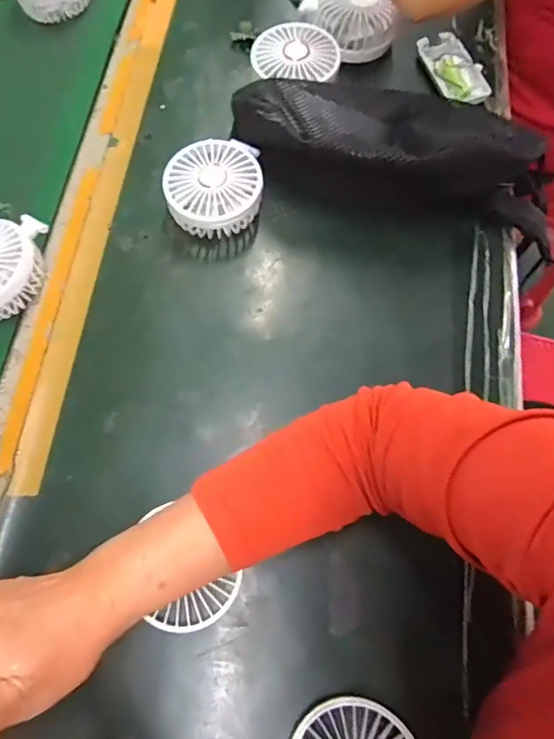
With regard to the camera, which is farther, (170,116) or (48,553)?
(170,116)

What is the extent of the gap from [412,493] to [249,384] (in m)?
0.181

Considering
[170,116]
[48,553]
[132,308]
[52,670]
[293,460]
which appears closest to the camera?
[52,670]

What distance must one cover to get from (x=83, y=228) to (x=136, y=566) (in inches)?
12.91

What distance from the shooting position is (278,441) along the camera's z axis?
342 mm

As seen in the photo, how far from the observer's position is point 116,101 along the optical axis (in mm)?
528

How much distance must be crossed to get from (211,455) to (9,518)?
0.537ft

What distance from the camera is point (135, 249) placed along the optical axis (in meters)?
0.471

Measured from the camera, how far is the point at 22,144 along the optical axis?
1.728 ft

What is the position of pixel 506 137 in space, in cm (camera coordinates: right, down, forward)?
(19.2, -19.9, 44.6)

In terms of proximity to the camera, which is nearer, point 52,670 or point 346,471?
point 52,670

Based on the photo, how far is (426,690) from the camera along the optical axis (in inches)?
14.46

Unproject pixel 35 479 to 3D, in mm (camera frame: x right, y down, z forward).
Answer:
(-197, 88, 399)

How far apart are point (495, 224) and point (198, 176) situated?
282 millimetres

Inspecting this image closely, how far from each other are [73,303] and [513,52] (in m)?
0.595

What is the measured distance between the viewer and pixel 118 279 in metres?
0.459

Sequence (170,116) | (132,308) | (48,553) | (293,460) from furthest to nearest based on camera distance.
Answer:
(170,116) → (132,308) → (48,553) → (293,460)

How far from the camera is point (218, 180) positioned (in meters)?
0.453

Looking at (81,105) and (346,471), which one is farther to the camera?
(81,105)

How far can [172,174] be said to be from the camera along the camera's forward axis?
1.488 feet

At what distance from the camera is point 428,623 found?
382 millimetres

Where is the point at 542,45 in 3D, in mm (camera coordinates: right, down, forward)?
(298, -370, 594)

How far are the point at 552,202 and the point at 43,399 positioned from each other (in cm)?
83.3
